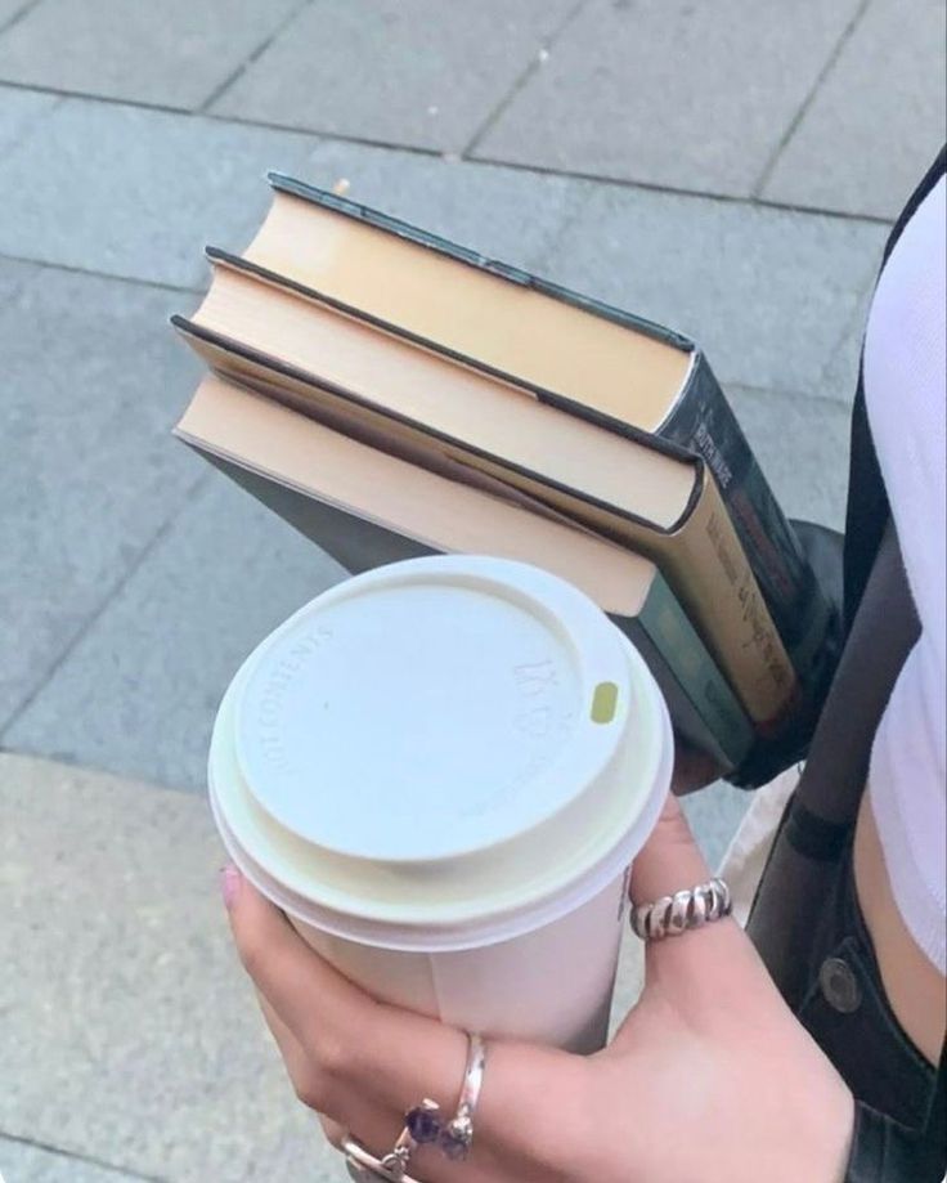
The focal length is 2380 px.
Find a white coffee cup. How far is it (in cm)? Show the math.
Pixel: (448, 788)
Opposite edges: (344, 583), (583, 1051)
Span in the image = sqrt((583 - 344)**2 + (1051 - 583)**2) = 525 px
True span ~ 9.8 cm
Distance from the camera = focal length * true span / span in the image = 2380 * 9.8 / 525 = 44.4 cm
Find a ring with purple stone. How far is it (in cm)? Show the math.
Pixel: (466, 1105)
Opposite edges: (453, 1159), (480, 1038)
Span in the image = sqrt((480 - 453)**2 + (1159 - 1038)**2) = 124 px
True span ~ 2.4 cm
Distance from the camera = focal length * true span / span in the image = 2380 * 2.4 / 124 = 46.1 cm
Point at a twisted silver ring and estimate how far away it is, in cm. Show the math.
Pixel: (682, 912)
Opposite edges: (632, 928), (730, 895)
Span in the image = sqrt((730 - 632)**2 + (928 - 895)**2) = 103 px
True span ~ 2.1 cm
Distance from the camera = focal length * true span / span in the image = 2380 * 2.1 / 103 = 48.5 cm
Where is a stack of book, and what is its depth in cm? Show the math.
Pixel: (507, 447)
Opposite edges: (209, 256), (821, 642)
Span in the image = sqrt((821 - 209)**2 + (642 - 256)**2) = 724 px
True span ~ 15.7 cm
Distance from the camera = focal length * true span / span in the image = 2380 * 15.7 / 724 = 51.6 cm
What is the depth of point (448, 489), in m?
0.511
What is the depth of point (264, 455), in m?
0.517
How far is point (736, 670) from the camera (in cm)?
54.4
